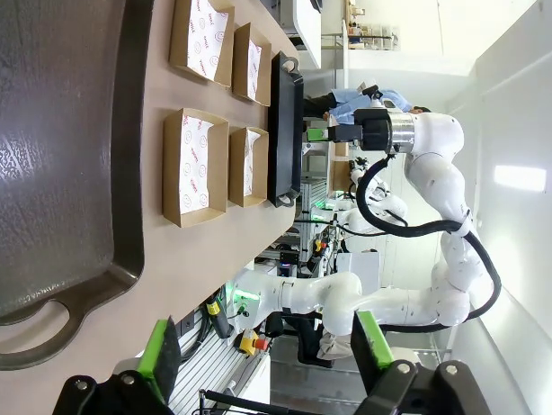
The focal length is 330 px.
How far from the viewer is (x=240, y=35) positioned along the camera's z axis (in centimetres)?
53.3

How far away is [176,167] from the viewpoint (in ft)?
1.253

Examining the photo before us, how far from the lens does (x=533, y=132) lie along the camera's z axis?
2.253m

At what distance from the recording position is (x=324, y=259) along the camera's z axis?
9.328ft

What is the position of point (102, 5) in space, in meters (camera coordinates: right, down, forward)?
(-0.170, -0.199, 0.245)

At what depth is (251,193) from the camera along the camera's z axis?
69.1 cm

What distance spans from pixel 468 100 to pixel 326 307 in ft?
13.861

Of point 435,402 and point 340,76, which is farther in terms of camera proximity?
point 340,76

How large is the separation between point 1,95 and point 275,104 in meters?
0.660

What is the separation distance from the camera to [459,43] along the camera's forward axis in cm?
360.0

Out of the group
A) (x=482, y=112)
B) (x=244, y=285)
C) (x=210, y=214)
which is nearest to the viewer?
(x=210, y=214)

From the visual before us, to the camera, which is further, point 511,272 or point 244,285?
point 511,272

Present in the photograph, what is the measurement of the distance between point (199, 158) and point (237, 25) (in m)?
0.301

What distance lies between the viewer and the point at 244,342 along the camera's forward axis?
109.6 cm

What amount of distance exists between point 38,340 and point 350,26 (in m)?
4.830

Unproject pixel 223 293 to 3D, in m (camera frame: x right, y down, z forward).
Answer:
(-0.148, 0.240, 0.888)

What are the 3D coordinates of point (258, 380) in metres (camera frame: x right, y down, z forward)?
(-0.067, 0.671, 1.148)

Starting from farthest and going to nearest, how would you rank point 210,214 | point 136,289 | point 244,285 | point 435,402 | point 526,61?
point 526,61, point 244,285, point 210,214, point 136,289, point 435,402

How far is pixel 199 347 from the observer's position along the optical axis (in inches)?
31.07

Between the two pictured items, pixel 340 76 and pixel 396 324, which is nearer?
pixel 396 324

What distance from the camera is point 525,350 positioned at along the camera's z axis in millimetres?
2002

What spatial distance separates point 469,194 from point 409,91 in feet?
5.423

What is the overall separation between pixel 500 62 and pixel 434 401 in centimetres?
407.4
